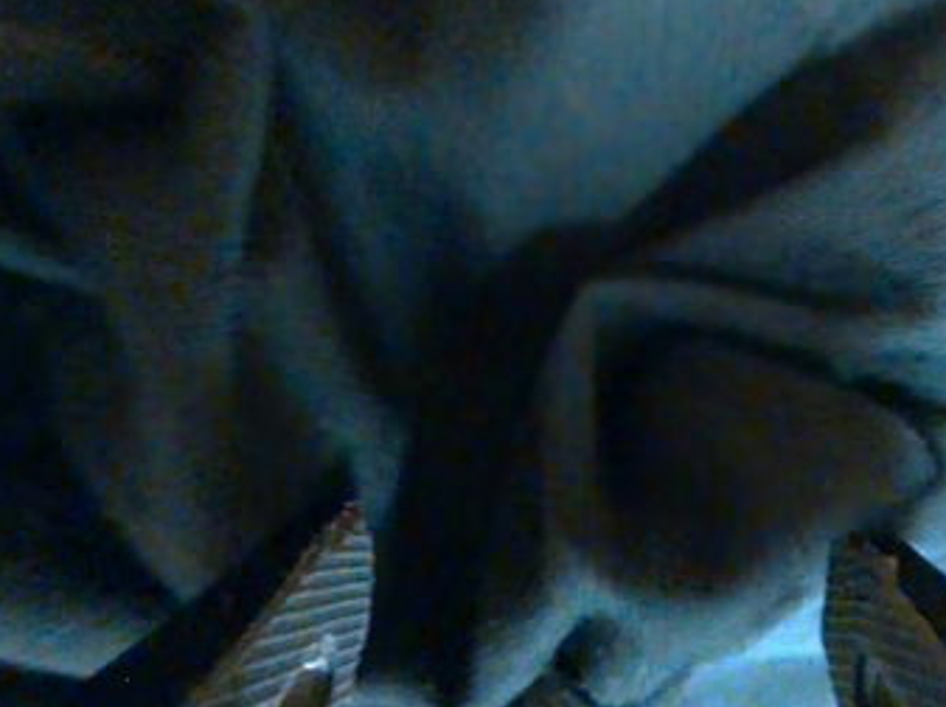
I need the distance between the fingertips and the black cloth at 590,231. Measure in cm. Reply in plain English.
=> 4.1 centimeters away.
